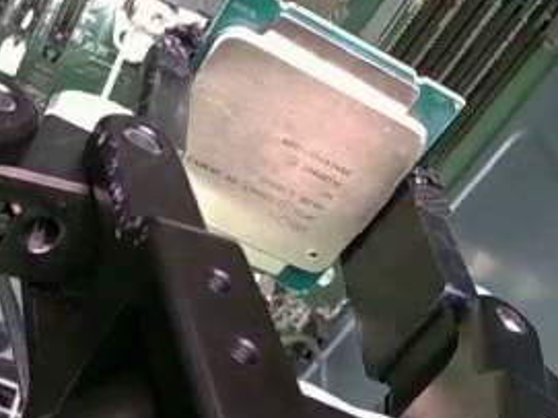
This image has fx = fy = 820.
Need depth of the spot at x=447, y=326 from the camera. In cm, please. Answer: 12.6 centimeters
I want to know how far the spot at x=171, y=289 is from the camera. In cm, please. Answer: 8.2 centimeters
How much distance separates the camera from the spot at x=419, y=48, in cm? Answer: 25.0 centimeters
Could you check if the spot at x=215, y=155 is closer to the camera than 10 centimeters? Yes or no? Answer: no
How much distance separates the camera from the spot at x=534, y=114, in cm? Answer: 25.8 centimeters
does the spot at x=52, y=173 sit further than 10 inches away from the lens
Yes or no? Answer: no
